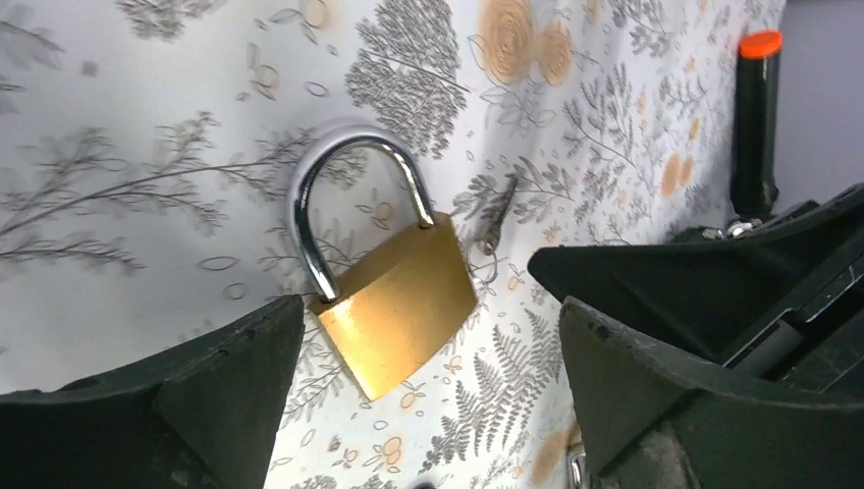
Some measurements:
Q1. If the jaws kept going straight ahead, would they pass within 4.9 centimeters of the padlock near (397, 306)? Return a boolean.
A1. true

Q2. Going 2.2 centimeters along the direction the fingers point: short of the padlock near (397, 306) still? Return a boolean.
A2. false

